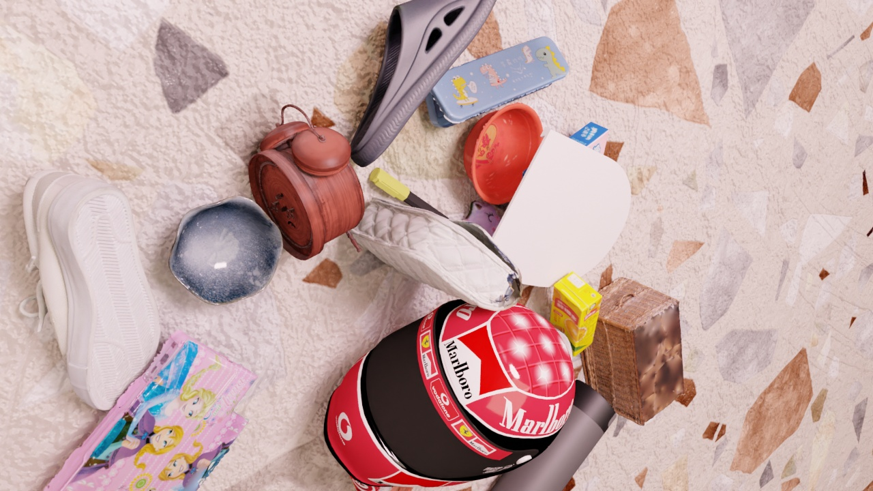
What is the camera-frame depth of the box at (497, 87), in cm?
77.1
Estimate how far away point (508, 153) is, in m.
0.775
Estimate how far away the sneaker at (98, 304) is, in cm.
57.8
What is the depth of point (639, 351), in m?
0.926
